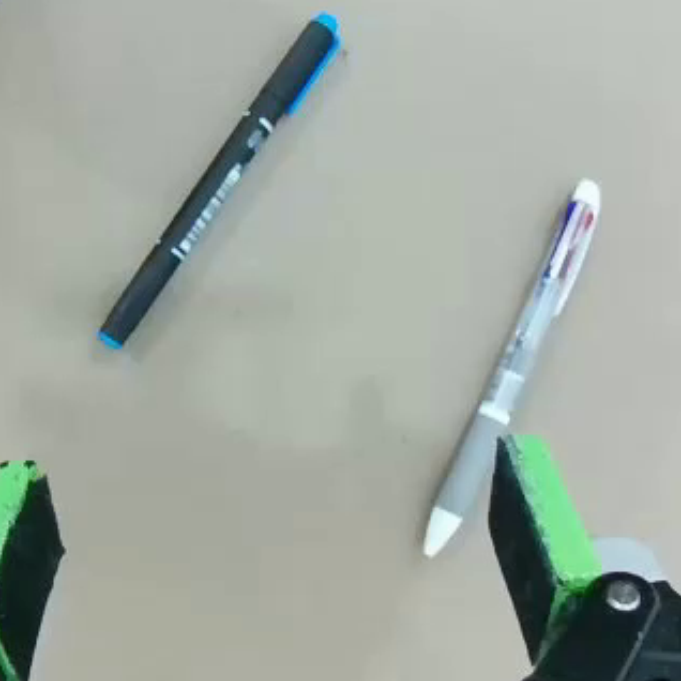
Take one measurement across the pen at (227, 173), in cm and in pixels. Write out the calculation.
Real size ≈ 13.1 cm
Edge pixels: (108, 346), (333, 20)
Size in the image = √((333 − 108)² + (346 − 20)²) = 396 px
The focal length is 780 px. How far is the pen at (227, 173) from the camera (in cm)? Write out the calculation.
Distance from the camera = focal length × real size / size in the image = 780 × 13.1 / 396 = 25.8 cm
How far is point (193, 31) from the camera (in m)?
0.254
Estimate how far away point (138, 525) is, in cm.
23.7
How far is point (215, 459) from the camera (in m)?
0.242
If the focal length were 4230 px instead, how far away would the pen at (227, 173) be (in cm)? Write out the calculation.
Distance from the camera = focal length × real size / size in the image = 4230 × 13.1 / 396 = 139.9 cm
